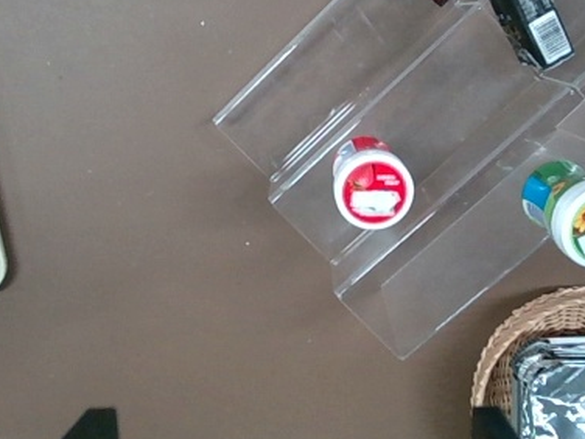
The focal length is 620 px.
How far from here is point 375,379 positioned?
2.141 feet

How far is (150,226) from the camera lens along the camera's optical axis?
2.000ft

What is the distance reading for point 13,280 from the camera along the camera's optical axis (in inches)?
24.99

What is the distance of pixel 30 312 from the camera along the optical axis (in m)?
0.644

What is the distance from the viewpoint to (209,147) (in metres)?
0.584

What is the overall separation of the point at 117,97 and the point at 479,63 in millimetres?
333

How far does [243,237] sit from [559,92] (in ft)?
1.038

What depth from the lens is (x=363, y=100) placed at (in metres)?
0.563

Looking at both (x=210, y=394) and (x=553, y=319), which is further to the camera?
(x=210, y=394)

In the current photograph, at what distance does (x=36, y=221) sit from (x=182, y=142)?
6.41 inches

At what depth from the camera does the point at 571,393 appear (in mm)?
586

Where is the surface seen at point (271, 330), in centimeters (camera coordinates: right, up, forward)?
(-2.1, -11.4, 63.9)

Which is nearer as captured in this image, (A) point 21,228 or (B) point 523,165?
(B) point 523,165

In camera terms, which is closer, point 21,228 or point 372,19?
point 372,19

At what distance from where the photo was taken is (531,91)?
1.824 ft

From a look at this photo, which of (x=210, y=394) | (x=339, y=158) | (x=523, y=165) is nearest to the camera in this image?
(x=339, y=158)

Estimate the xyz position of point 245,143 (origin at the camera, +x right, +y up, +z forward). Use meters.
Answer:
(-0.044, 0.071, 0.580)

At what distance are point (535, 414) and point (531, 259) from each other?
150 millimetres

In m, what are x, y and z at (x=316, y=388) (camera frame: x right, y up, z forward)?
(0.026, -0.178, 0.658)

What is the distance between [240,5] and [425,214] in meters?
0.251

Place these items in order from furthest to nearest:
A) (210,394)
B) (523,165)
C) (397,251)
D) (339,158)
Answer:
(210,394), (397,251), (523,165), (339,158)

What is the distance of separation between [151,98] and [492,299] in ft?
1.286

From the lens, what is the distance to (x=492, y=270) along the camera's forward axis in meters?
0.525
